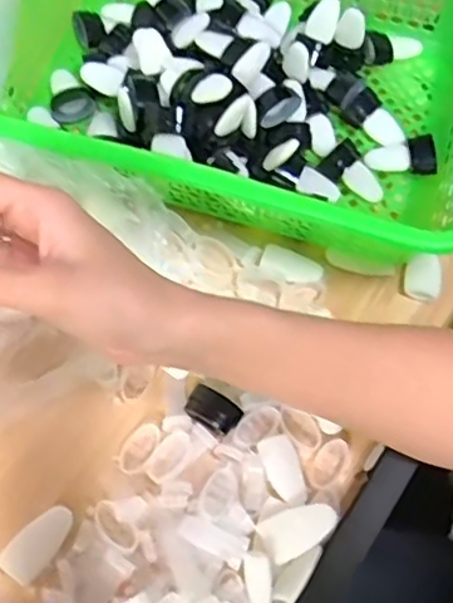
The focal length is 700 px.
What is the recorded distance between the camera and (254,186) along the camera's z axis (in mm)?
416

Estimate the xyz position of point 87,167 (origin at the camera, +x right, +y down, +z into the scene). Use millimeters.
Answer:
(-87, -84, 437)

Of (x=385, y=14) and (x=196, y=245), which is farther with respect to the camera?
(x=385, y=14)

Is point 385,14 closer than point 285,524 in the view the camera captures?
No

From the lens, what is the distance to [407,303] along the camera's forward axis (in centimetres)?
48.8

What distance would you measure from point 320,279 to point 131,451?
173 millimetres

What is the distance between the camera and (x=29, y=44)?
0.518m

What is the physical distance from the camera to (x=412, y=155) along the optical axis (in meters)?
0.516

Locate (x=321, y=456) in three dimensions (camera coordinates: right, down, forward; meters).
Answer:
(0.058, 0.095, 0.431)

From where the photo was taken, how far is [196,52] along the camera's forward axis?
1.742 feet

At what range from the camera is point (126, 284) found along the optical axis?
0.309 m

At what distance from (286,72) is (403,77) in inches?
3.96

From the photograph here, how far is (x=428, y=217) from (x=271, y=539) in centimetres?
25.3

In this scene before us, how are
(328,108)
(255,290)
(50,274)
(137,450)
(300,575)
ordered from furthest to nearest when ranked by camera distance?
(328,108) → (255,290) → (137,450) → (300,575) → (50,274)

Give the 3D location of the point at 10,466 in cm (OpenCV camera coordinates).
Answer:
(-12.8, 9.8, 41.0)

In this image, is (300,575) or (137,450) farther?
(137,450)

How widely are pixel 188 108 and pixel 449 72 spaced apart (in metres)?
0.229

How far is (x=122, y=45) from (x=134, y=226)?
0.196 m

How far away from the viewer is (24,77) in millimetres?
519

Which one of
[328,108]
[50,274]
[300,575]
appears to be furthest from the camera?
[328,108]

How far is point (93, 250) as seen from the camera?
0.310 m

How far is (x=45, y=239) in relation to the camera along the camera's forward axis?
0.307 meters

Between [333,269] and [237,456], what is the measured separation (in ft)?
0.497
